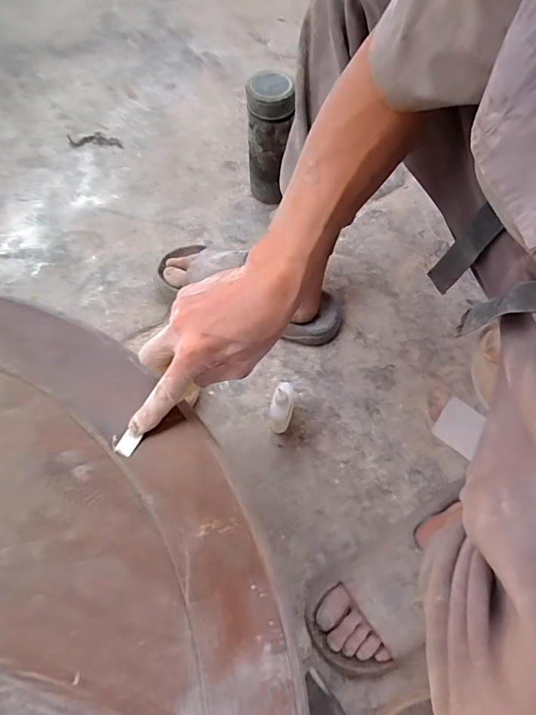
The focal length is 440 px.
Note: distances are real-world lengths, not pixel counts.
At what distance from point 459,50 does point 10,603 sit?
476mm

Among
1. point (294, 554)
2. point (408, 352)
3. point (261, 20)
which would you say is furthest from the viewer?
point (261, 20)

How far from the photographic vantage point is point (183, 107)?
2.939 feet

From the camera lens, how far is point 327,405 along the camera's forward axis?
0.649 m

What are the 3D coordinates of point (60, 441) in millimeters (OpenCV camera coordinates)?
(-165, 63, 405)

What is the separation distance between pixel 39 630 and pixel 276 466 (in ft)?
1.050

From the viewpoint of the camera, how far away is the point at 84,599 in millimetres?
365

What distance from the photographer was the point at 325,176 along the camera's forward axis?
1.097 feet

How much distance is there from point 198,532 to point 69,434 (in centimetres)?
13.5

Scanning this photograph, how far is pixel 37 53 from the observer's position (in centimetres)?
101.0

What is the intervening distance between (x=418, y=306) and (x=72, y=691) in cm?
59.8

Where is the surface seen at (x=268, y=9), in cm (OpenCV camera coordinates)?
(0.2, -87.3, 100.6)

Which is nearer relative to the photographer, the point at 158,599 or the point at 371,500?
the point at 158,599

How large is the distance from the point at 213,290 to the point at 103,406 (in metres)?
0.140

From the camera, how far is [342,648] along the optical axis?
20.55 inches

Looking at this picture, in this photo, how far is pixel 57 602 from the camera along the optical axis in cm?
36.4

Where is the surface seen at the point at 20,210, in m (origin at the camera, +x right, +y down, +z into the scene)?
(-0.418, -0.262, 0.799)

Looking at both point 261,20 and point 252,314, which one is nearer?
point 252,314

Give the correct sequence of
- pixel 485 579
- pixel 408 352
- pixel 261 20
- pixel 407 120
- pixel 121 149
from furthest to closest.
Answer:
pixel 261 20
pixel 121 149
pixel 408 352
pixel 407 120
pixel 485 579

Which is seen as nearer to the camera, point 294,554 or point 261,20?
point 294,554

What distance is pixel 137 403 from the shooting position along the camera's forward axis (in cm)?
41.2

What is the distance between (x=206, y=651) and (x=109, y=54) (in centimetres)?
115.9

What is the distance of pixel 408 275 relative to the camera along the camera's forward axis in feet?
2.348
